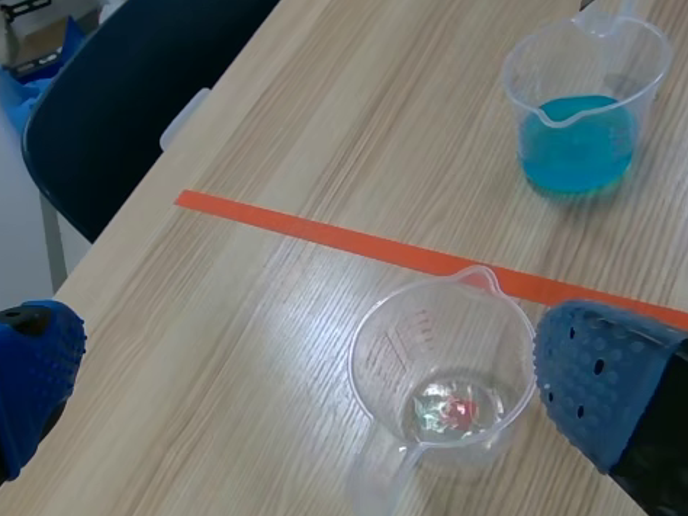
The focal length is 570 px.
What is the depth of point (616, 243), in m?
0.374
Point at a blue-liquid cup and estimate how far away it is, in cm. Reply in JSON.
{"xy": [581, 79], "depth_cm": 41.0}
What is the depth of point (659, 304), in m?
0.343
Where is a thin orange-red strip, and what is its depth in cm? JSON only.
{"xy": [529, 287], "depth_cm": 38.0}
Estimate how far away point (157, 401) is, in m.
0.444
